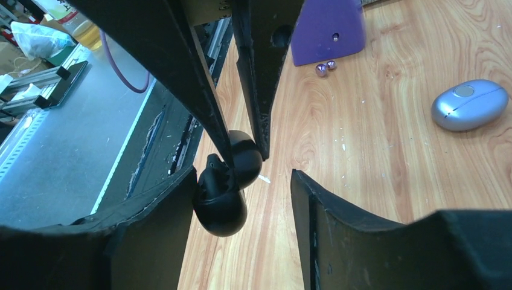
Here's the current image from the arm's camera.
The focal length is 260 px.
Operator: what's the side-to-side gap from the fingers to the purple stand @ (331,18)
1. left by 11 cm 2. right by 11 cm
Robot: 2
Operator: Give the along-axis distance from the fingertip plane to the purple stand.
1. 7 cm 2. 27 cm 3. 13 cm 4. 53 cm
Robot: 2
